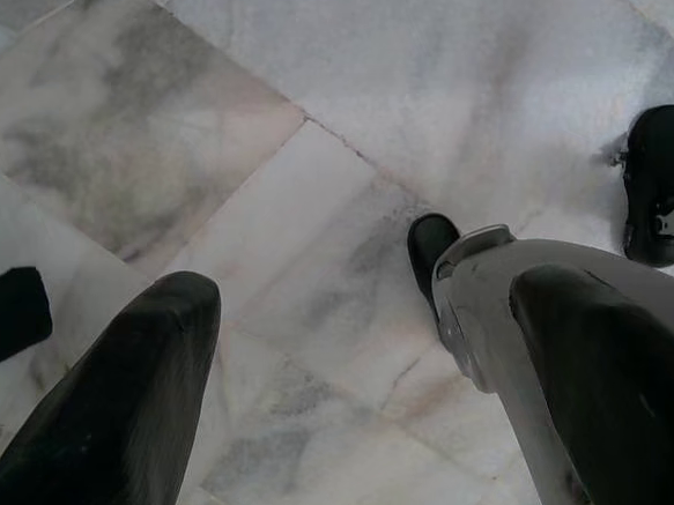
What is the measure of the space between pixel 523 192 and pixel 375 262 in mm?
201

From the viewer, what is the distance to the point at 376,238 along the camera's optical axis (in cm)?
60.0

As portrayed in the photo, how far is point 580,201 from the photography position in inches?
22.64

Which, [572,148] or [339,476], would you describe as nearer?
[572,148]

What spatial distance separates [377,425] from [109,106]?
1.801ft

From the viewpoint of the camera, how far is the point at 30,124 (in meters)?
0.61

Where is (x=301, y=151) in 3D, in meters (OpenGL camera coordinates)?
(-0.042, 0.125, -0.587)

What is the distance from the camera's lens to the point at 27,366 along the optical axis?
67.3 cm

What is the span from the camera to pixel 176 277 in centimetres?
9.4

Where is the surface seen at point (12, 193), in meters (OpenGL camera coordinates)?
(-0.434, 0.079, -0.631)

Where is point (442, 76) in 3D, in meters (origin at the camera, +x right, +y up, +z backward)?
(0.127, 0.209, -0.560)

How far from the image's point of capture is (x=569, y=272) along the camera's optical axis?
0.09 metres

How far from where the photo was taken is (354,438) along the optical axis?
2.129ft

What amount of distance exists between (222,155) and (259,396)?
329mm

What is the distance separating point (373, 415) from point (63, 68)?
607mm

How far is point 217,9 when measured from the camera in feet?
1.86

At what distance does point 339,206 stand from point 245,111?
0.541ft

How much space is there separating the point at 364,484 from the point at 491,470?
17.9 centimetres

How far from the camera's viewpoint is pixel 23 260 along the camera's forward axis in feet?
2.12

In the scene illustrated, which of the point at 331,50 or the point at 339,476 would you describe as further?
the point at 339,476
